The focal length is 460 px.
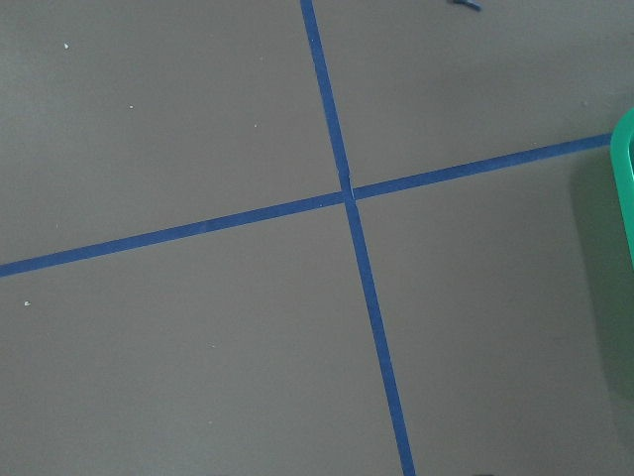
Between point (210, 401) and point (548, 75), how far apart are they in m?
0.391

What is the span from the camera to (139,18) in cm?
38.7

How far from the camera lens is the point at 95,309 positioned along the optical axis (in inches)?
15.28

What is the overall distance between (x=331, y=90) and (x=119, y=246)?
221 millimetres

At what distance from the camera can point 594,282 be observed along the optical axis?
0.381m

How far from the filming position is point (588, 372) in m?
0.381

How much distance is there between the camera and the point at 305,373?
1.264 feet

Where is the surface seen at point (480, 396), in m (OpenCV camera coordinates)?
(0.137, 0.130, 0.383)

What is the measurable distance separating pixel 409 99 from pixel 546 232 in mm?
158

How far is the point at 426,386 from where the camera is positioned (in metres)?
0.384

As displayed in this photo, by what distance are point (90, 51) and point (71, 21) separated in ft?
0.100

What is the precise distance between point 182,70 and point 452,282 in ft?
0.940

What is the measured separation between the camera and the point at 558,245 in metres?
0.381

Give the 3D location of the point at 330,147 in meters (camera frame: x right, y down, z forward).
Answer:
(0.011, -0.077, 0.385)

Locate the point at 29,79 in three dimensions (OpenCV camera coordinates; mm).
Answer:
(-244, -136, 389)

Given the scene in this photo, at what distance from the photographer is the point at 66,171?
15.29 inches

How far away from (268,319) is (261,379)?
5.0 cm

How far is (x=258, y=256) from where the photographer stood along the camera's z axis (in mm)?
386
